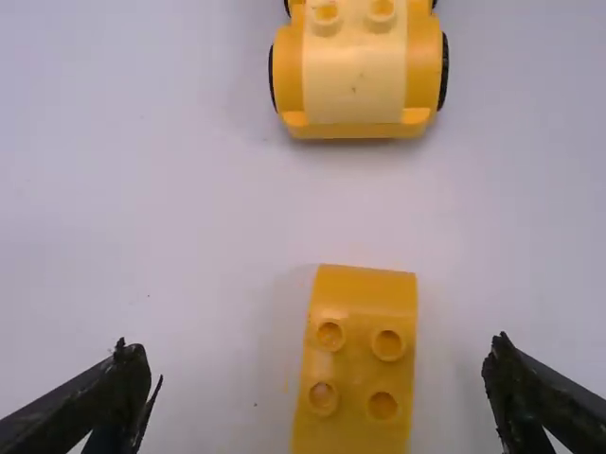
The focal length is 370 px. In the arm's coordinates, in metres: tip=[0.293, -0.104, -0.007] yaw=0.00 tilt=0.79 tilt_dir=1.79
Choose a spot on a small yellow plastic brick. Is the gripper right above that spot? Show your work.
Small yellow plastic brick: at (355, 364)
Spot straight below the gripper: (319, 363)
Gap right in the picture ≈ 0.010 m
Gap up in the picture ≈ 0.000 m
Picture right, in the arm's axes = (cos(yaw), sin(yaw)) = (cos(0.00), sin(0.00)) = (1.000, 0.000)
Picture up, in the arm's axes = (-sin(yaw), cos(yaw)) = (0.000, 1.000)
Move = gap right * picture right + gap up * picture up = 0.010 * (1.000, 0.000) + 0.000 * (0.000, 1.000) = (0.010, 0.000) m
Goal = tip + move = (0.293, -0.104) + (0.010, 0.000) = (0.303, -0.104) m
Distance to move = sqrt(0.010^2 + 0.000^2) = 0.010 m
Lined up (within 0.02 m)? 0.010 < 0.02, so yes
